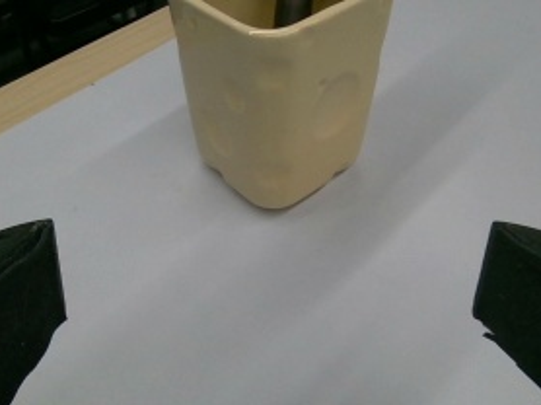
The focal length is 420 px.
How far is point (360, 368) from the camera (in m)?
0.188
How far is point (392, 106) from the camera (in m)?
0.297
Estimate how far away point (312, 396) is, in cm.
18.3
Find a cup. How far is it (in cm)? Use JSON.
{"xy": [279, 92], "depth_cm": 17.7}
